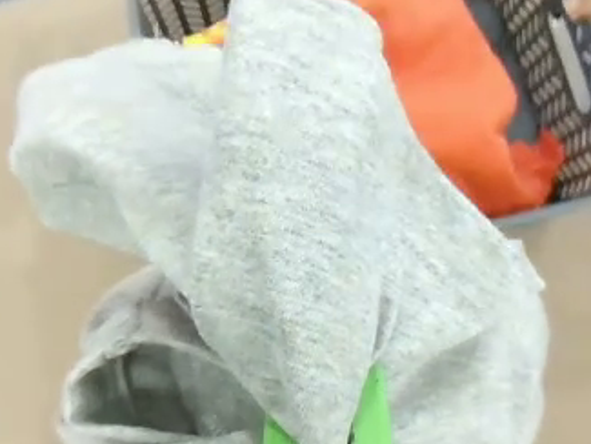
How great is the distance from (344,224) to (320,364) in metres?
0.03

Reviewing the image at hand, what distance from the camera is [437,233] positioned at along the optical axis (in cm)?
14.7

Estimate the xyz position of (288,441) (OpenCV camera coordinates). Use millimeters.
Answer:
(-2, 40, 118)

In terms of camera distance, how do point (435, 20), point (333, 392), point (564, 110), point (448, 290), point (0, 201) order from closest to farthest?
point (333, 392)
point (448, 290)
point (435, 20)
point (564, 110)
point (0, 201)

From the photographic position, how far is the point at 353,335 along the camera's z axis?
0.387ft

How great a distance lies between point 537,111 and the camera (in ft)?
1.69

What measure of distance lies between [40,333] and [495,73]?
1.258 feet

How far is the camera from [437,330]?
0.14m

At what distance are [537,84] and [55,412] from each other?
1.521 ft

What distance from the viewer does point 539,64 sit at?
1.609 ft

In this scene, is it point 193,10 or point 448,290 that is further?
point 193,10

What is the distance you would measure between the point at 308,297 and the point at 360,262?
1.2 centimetres

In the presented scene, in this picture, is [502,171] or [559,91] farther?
[559,91]

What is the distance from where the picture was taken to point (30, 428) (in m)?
0.48

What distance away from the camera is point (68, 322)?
1.616 feet

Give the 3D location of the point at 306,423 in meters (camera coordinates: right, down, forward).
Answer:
(0.002, 0.036, 0.114)

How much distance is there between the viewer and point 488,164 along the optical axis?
1.282 ft
